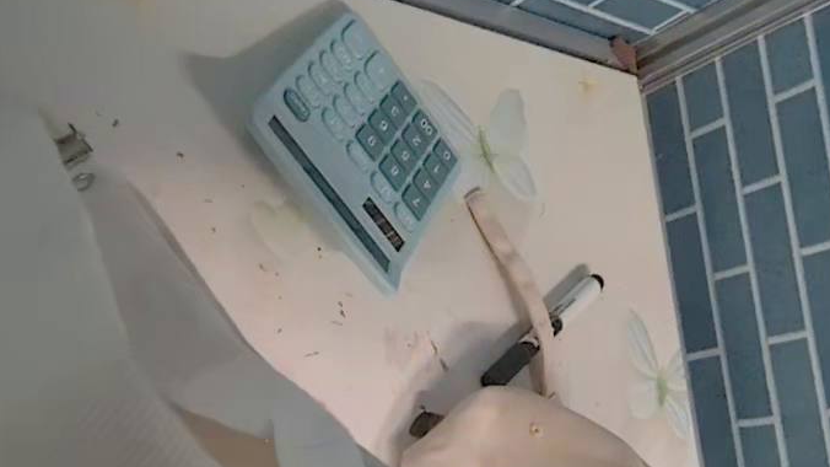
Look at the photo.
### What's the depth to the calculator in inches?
The range from the camera to the calculator is 18.7 in.

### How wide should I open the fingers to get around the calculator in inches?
The calculator has a width of 4.7 in.

